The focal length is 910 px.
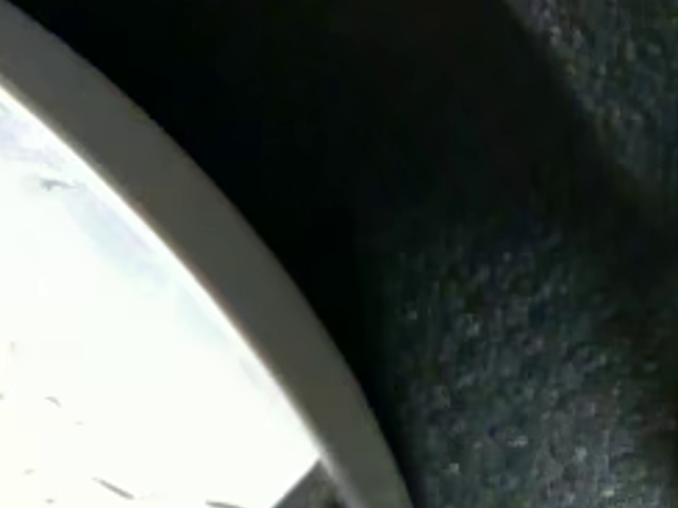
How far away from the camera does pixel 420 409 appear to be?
0.103m

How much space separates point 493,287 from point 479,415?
16 millimetres

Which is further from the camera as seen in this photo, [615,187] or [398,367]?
[398,367]

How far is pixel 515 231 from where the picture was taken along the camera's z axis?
3.45 inches

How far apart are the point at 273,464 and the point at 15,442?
0.107 ft

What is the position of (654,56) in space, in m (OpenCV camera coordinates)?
(0.027, -0.017, 0.074)

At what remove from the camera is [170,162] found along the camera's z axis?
85 millimetres

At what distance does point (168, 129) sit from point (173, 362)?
0.024 metres

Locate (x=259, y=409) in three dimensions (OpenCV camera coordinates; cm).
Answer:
(-0.8, 1.6, 9.8)

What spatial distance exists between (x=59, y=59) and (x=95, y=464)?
0.159 feet

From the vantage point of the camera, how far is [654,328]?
86mm

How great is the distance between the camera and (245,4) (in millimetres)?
88

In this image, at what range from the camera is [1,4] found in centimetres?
8.9

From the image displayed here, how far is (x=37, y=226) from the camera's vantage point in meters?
0.097

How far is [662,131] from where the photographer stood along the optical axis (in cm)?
7.7

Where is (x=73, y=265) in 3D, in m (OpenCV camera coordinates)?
(-0.026, 0.001, 0.098)

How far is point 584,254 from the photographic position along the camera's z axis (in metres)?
0.086

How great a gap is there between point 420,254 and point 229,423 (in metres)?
0.027

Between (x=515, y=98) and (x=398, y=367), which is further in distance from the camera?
(x=398, y=367)
